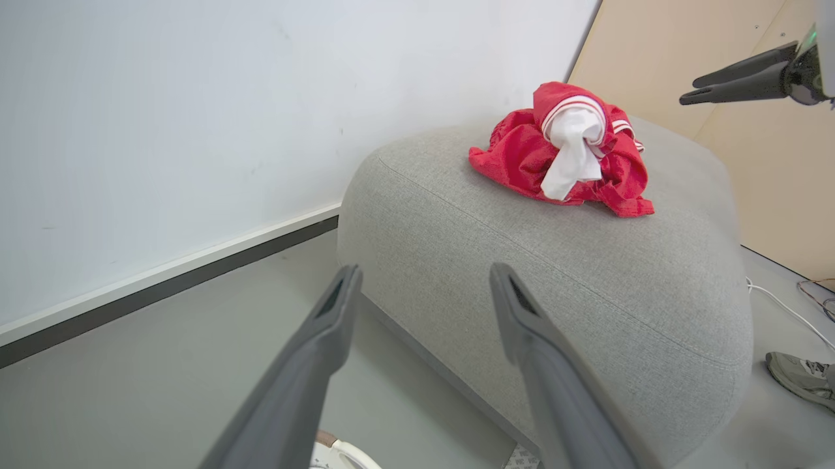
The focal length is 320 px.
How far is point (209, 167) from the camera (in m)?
0.51
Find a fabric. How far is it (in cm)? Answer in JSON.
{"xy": [642, 298], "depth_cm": 31.8}
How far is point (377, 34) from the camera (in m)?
0.61
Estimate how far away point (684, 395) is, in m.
0.29
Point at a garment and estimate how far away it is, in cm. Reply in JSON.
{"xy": [520, 155], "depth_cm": 38.1}
